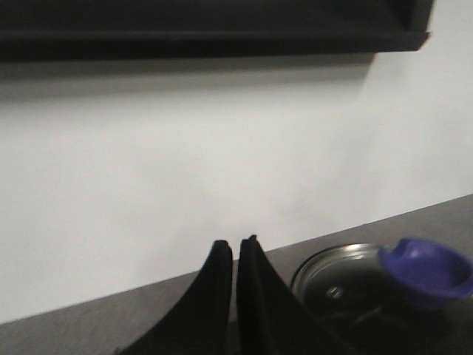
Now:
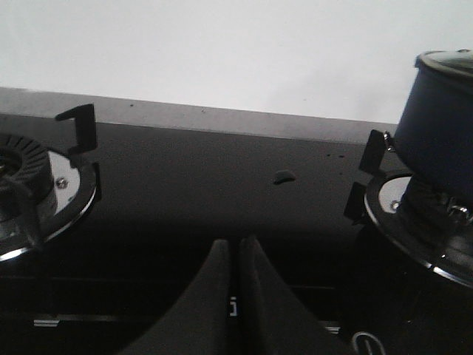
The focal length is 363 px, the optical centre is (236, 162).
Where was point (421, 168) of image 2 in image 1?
out of view
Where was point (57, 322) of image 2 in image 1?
out of view
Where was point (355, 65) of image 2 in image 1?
[219, 216]
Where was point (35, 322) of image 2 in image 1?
out of view
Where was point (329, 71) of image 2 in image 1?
[192, 230]
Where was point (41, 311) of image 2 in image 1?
out of view
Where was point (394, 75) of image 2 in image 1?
[259, 212]
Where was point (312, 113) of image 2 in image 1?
[187, 272]
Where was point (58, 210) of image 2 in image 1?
out of view
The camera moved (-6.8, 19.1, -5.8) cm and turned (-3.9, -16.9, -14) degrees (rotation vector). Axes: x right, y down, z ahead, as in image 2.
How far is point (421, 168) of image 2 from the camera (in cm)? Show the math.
Match in image 1: out of view, so can't triangulate
Depth by eye ≈ 30.0 cm
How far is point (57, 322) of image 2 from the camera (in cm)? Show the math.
Match in image 1: out of view, so can't triangulate
Depth by eye ≈ 22.1 cm
